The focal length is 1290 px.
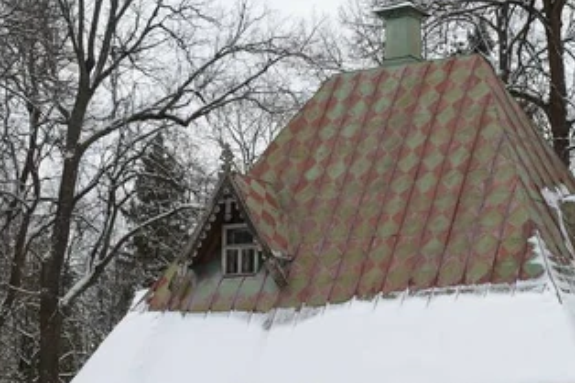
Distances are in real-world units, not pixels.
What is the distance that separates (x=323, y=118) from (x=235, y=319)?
4.31m

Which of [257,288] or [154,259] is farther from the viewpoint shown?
[154,259]

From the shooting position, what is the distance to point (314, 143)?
22505 mm

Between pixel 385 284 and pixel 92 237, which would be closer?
pixel 385 284

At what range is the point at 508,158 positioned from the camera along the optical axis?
19.5 meters

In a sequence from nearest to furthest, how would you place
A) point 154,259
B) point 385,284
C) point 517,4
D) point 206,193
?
1. point 385,284
2. point 517,4
3. point 206,193
4. point 154,259

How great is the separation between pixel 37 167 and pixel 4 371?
9.98m

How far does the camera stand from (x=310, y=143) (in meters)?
22.6

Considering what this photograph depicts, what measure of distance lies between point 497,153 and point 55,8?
36.5 ft

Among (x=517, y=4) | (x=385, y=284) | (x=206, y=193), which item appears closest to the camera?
(x=385, y=284)

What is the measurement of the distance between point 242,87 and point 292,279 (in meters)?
7.67

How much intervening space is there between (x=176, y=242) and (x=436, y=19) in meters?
12.5

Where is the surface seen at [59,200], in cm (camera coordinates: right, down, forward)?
(-475, 20, 2725)

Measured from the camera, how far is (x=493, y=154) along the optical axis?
19.8 m

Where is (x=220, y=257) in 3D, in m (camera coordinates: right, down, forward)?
(-1.12, 1.11, 21.70)

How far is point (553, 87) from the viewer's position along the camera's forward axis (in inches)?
1079

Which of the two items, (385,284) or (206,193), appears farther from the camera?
(206,193)

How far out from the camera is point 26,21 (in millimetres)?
23980

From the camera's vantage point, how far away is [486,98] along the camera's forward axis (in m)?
20.8

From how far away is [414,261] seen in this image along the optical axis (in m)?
19.3

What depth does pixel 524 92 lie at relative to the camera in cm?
2754

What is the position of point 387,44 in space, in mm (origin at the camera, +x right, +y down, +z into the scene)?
(1838, -2694, 23713)

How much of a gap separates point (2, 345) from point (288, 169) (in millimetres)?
20251
